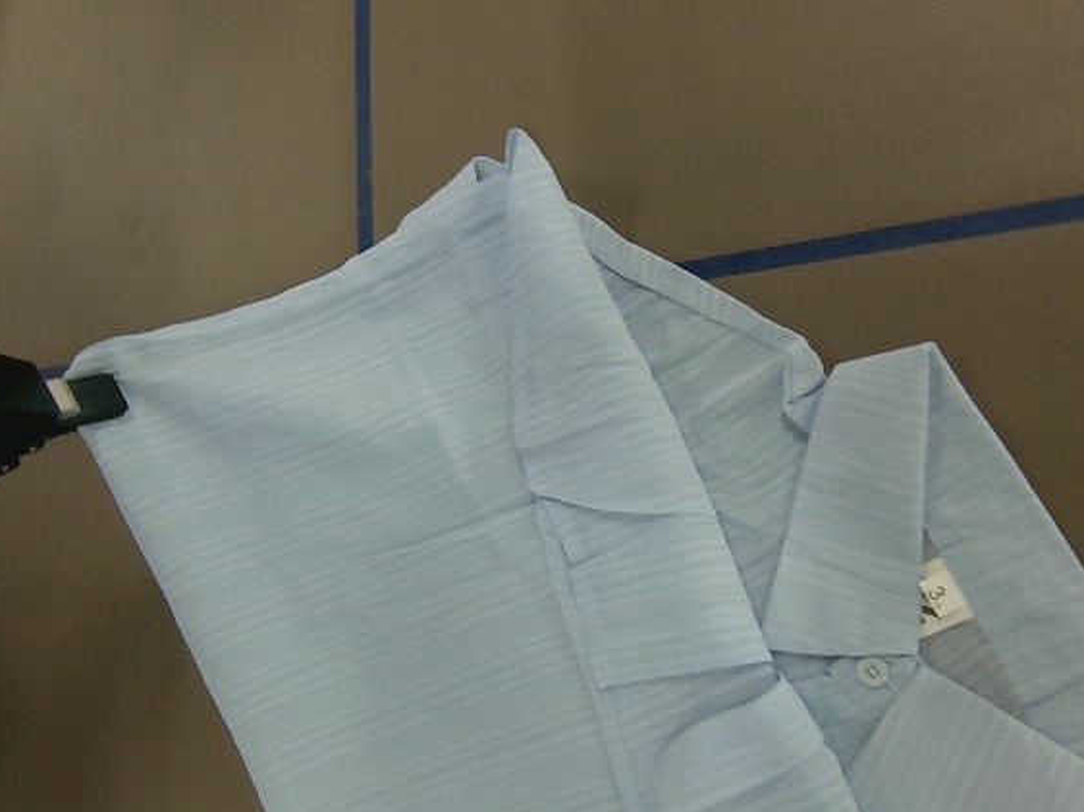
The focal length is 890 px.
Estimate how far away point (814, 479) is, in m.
0.362
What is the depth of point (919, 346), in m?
0.354
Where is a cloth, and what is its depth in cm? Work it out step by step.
Position in the image: (475, 502)
Edge pixels: (259, 791), (998, 445)
Size in the image = √((998 - 259)² + (791 - 445)²) = 816 px
Real size ≈ 35.0 cm
Depth = focal length · real size / size in the image = 890 · 35.0 / 816 = 38.2 cm
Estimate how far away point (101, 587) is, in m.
0.530
